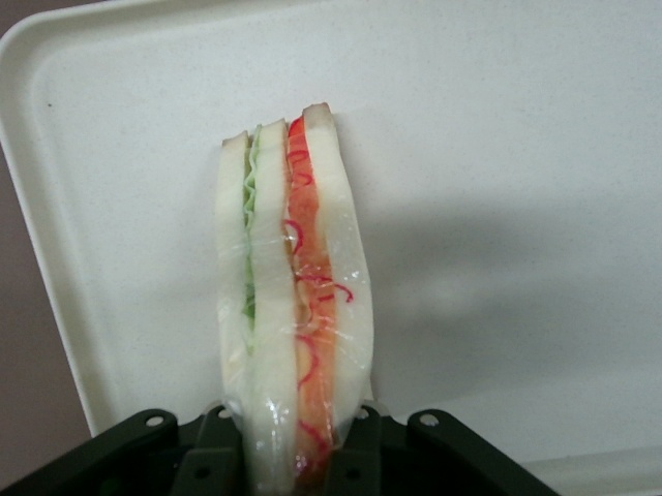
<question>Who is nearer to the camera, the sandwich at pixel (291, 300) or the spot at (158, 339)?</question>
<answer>The sandwich at pixel (291, 300)</answer>
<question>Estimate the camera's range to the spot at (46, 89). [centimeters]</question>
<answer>Approx. 17.8 cm</answer>
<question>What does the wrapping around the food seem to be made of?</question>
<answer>Clear plastic film</answer>
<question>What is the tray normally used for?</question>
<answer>Holding or carrying items</answer>
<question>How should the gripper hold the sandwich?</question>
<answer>Gently, without squashing it</answer>
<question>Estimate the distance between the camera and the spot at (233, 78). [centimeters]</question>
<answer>Approx. 17.7 cm</answer>
